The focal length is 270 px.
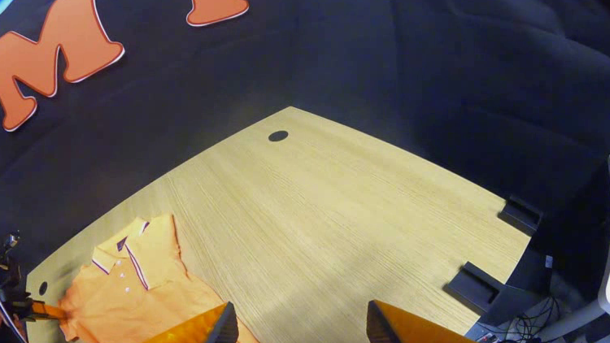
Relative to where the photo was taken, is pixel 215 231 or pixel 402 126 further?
pixel 402 126

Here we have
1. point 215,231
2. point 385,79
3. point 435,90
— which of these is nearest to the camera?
point 215,231

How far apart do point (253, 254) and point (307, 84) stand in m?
0.603

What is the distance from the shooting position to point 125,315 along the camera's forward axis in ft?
0.959

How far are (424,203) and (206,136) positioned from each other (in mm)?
570

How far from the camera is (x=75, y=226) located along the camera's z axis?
20.44 inches

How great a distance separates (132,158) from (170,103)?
18.6 cm

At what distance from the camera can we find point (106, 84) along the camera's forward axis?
432mm

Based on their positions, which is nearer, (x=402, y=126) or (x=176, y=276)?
(x=176, y=276)

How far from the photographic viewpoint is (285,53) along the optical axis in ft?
2.192

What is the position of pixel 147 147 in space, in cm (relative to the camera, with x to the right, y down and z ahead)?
(-40.0, -8.0, 58.1)

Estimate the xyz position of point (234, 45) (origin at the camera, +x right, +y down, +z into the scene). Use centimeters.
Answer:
(-17.0, -36.7, 57.2)

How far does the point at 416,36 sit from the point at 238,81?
0.470 m

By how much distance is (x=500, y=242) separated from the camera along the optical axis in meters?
0.283

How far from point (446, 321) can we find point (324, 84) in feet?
2.356

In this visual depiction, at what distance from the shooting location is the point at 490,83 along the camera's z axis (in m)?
0.447

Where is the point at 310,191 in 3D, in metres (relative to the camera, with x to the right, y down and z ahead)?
(0.010, 0.040, 0.460)

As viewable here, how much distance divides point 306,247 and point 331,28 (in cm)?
62.5

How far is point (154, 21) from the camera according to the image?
418mm

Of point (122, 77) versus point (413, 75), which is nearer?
point (122, 77)

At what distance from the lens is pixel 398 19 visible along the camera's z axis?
0.507 metres

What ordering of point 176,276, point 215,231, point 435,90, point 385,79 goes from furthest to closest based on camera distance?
point 385,79 > point 435,90 > point 215,231 > point 176,276

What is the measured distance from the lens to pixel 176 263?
369mm
